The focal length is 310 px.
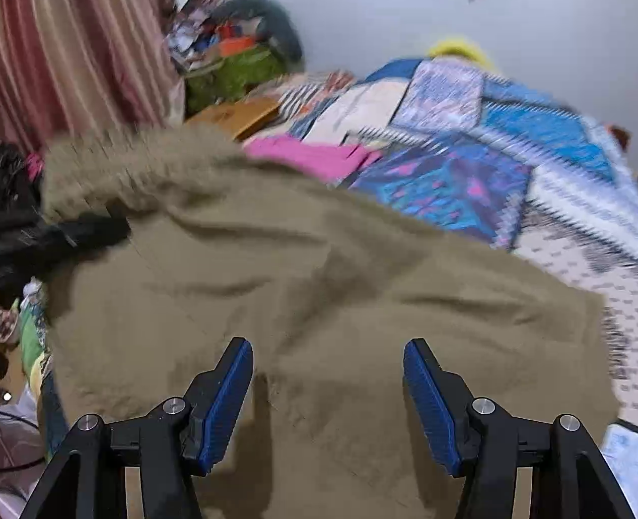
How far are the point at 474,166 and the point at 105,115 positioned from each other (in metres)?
1.74

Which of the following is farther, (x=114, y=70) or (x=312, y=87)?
(x=114, y=70)

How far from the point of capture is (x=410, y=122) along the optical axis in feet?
1.78

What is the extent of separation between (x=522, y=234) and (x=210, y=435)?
0.33 m

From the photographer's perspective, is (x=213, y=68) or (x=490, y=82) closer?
(x=490, y=82)

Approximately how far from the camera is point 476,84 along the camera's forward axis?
22.46 inches

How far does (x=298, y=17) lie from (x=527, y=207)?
1.74m

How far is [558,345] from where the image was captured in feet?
0.46

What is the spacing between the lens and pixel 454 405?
7.3 cm

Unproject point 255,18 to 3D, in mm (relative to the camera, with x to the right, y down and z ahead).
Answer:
(-360, -1334, 1314)

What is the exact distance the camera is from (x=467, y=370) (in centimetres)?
13.2

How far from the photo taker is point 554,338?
5.63 inches

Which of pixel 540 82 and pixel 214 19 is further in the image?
pixel 214 19

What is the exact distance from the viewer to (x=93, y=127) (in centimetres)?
120.7

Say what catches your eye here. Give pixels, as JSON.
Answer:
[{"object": "pants", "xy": [336, 298]}, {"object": "striped curtain", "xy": [59, 37]}]

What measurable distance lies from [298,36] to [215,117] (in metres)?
1.03

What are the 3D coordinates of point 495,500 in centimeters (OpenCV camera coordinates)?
(3.5, 4.7, 4.0)

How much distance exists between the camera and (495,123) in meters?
0.46
